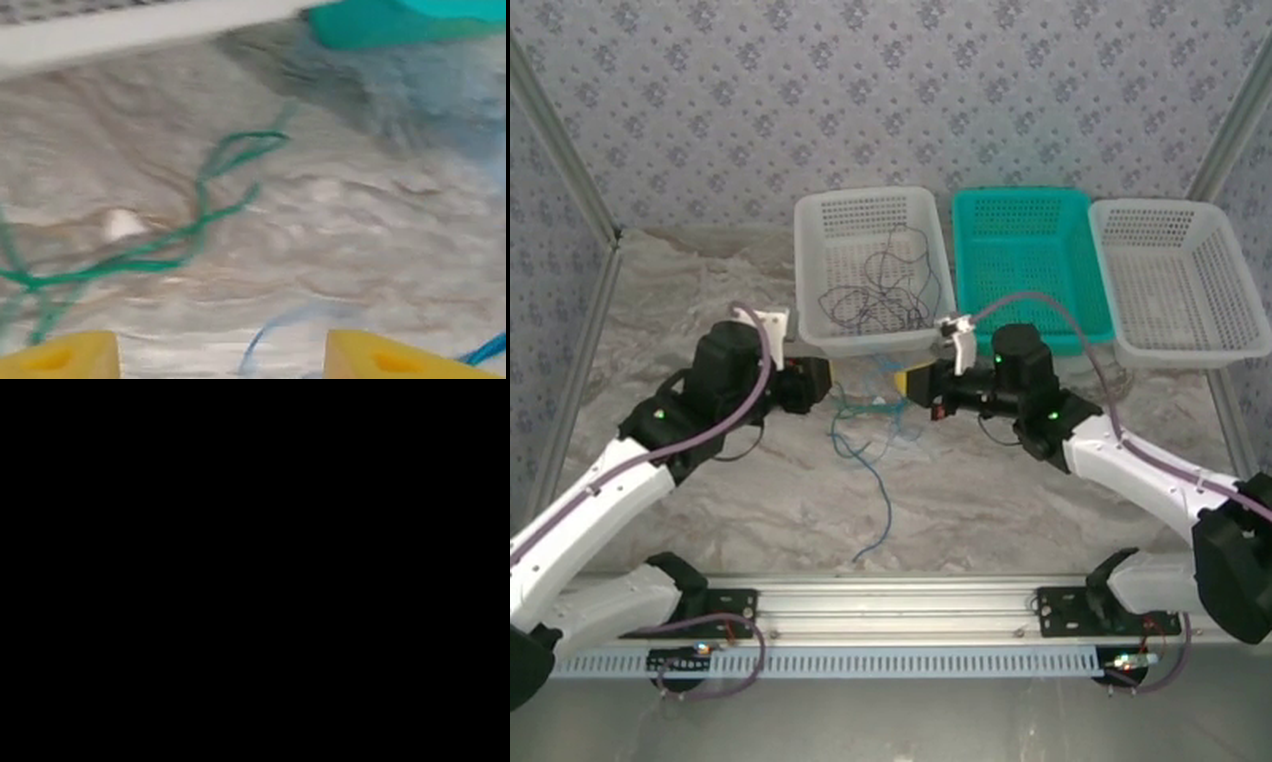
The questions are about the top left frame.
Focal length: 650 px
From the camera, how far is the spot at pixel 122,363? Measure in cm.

Around 31.6 cm.

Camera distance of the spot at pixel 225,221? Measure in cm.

Around 36.7 cm.

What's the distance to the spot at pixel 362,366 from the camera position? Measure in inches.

Around 3.2 in.

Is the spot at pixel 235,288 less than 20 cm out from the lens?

No.

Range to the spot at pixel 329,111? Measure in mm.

Around 429 mm.

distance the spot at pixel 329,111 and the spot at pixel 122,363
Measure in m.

Around 0.210 m.

